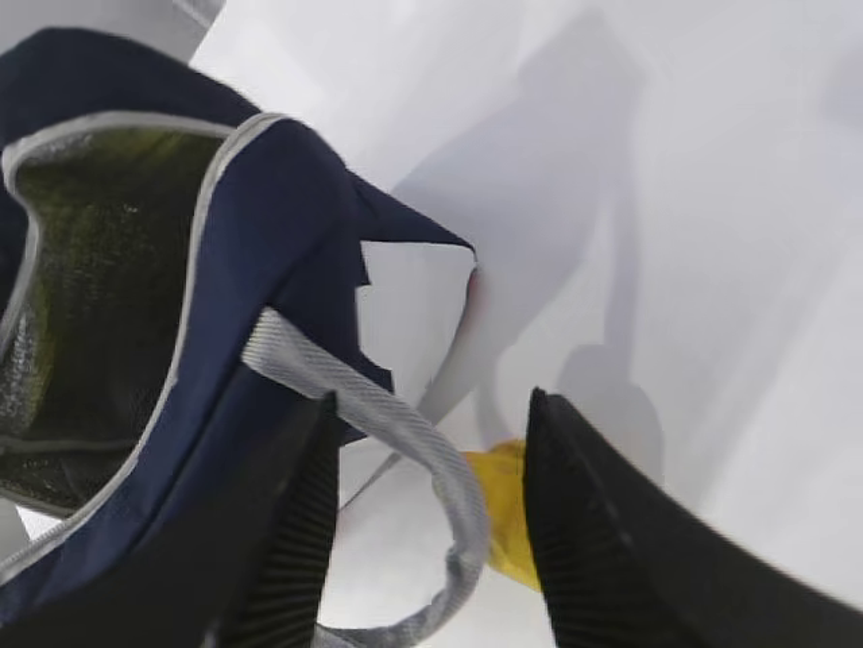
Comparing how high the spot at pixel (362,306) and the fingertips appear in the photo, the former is higher.
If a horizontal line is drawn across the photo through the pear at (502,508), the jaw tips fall above it.
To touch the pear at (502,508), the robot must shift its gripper 3.3 cm to the right, 12.0 cm down and 11.6 cm forward.
